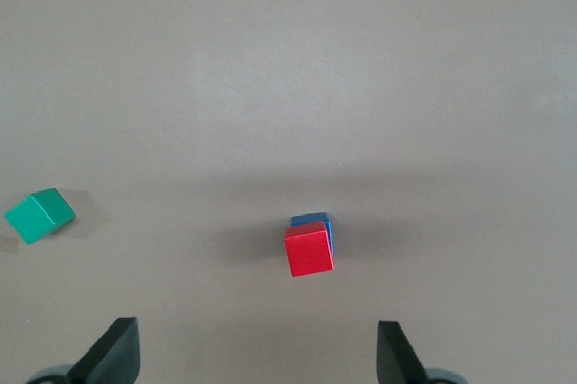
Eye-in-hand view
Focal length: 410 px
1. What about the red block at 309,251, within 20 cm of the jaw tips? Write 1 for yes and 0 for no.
0
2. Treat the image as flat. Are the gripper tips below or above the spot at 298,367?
above
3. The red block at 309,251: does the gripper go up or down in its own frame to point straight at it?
down
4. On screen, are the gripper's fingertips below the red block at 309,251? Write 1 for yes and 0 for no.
1
